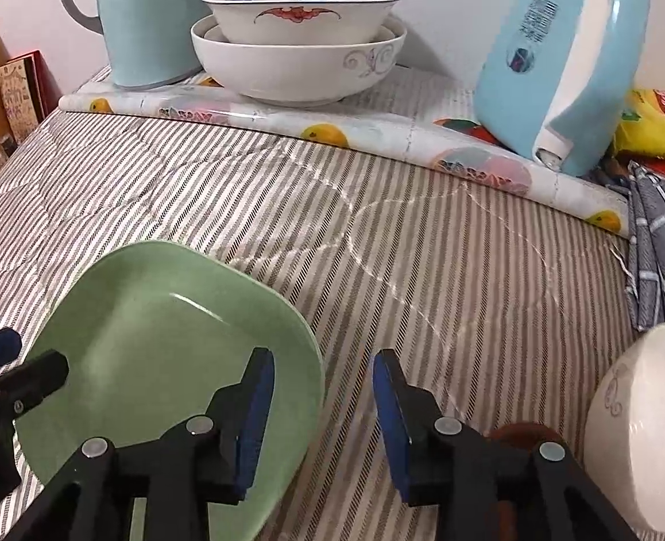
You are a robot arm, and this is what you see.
[INFO] which farther the spot at pixel (243,98) or the spot at pixel (522,303): spot at pixel (243,98)
[INFO] estimated depth of the spot at pixel (546,23) (inches): 7.3
[INFO] true distance the spot at pixel (325,506) to the spot at pixel (243,98) (inches): 12.0
